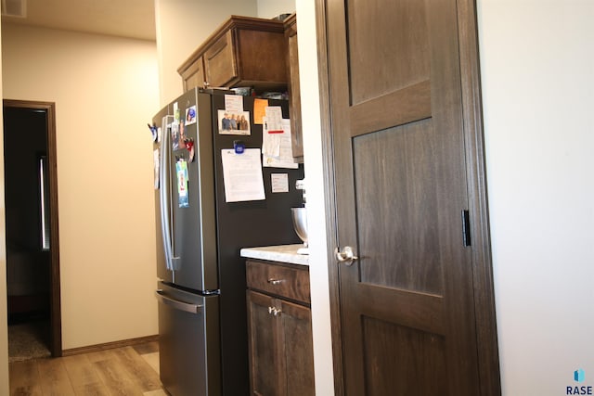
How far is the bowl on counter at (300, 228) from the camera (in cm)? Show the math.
Endpoints: (298, 207), (302, 254)
Real size ≈ 22.4 cm
Size in the image = √((302 - 298)² + (254 - 207)²) = 47 px
Focal length ≈ 490 px
Distance from the camera = focal length · real size / size in the image = 490 · 22.4 / 47 = 233.5 cm
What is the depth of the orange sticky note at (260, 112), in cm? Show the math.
Endpoints: (261, 98), (259, 124)
Real size ≈ 13.9 cm
Size in the image = √((261 - 259)² + (124 - 98)²) = 26 px
Distance from the camera = focal length · real size / size in the image = 490 · 13.9 / 26 = 262.0 cm
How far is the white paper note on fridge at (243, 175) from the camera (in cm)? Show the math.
Endpoints: (244, 148), (244, 201)
Real size ≈ 27.3 cm
Size in the image = 201 - 148 = 53 px
Distance from the camera = focal length · real size / size in the image = 490 · 27.3 / 53 = 252.4 cm
